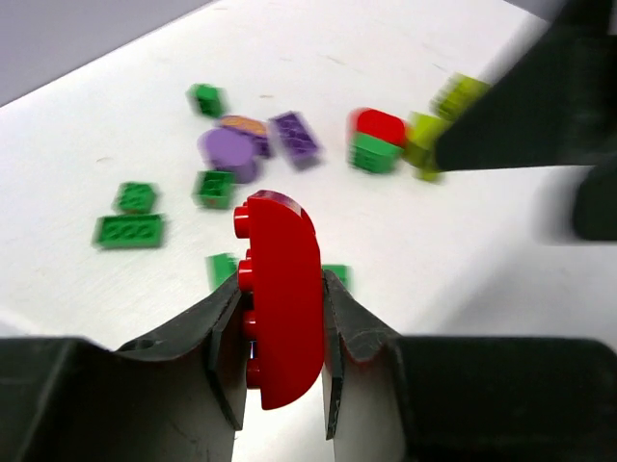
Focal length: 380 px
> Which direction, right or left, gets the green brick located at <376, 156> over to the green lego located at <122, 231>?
left
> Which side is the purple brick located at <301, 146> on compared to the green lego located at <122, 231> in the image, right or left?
right
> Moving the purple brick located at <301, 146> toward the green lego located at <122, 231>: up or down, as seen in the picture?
down
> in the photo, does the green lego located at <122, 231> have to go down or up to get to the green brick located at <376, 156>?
up
